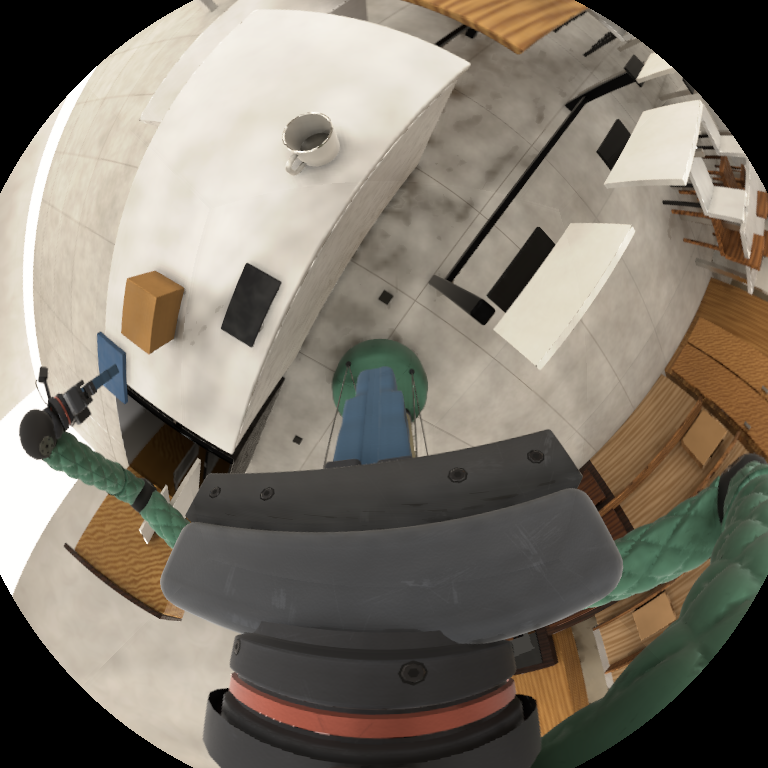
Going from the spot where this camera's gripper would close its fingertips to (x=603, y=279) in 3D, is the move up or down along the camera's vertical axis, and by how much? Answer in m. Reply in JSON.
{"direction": "up", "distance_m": 0.179}

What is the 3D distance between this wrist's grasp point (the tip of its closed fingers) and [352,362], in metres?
1.122

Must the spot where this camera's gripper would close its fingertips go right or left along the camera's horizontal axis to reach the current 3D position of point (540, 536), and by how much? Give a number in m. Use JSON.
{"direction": "right", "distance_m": 0.033}

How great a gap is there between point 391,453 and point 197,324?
68.0 cm

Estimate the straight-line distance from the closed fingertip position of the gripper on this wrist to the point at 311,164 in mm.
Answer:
492

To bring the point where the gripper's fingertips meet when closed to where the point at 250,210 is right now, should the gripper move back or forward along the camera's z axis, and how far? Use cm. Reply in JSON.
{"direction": "forward", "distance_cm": 25.9}

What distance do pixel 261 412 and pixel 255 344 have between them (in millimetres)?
731

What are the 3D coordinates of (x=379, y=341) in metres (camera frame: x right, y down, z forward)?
(-0.023, -0.222, 1.337)

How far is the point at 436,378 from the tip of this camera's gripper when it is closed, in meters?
1.416

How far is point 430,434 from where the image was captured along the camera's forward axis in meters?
1.746

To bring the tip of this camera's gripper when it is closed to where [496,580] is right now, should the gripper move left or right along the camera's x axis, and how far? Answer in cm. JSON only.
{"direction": "right", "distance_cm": 2.3}

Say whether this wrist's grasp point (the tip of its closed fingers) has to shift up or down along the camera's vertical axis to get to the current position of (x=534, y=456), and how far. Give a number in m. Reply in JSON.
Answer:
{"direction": "down", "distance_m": 0.019}

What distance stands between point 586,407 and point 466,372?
47.53 inches

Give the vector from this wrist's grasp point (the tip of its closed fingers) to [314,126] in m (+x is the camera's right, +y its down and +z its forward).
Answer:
(-0.128, -0.486, 0.148)

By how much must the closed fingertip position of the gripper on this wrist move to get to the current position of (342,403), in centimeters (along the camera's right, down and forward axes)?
(-21.7, 10.4, 120.1)

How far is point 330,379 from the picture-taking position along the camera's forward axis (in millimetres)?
1531

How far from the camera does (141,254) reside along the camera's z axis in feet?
1.370

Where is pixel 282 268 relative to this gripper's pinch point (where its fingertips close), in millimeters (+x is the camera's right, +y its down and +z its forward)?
(-212, -244, 329)

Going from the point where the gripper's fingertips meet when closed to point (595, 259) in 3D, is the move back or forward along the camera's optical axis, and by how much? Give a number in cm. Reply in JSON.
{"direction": "forward", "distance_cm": 17.1}

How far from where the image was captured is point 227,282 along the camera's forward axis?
0.487m
